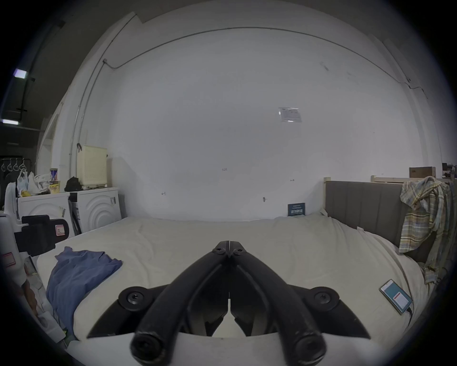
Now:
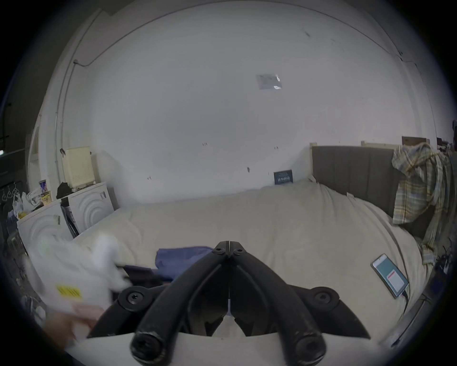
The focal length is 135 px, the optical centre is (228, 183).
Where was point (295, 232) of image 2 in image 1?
[311, 262]
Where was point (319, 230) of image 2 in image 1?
[332, 259]
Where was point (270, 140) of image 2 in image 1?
[287, 173]
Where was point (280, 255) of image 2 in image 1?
[299, 281]
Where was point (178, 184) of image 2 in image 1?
[193, 204]
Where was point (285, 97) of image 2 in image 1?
[304, 131]
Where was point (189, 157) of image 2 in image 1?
[207, 180]
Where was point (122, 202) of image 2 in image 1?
[132, 212]
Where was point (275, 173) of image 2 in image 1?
[289, 205]
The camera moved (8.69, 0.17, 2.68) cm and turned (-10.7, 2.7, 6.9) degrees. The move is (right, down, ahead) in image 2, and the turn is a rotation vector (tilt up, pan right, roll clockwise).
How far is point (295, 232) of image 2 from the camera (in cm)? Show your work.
In image 1: (311, 262)
Lens distortion: too large to triangulate
Estimated depth ≈ 46.3 cm
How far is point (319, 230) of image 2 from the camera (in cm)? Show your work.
In image 1: (332, 259)
Lens distortion: too large to triangulate
Estimated depth ≈ 43.3 cm
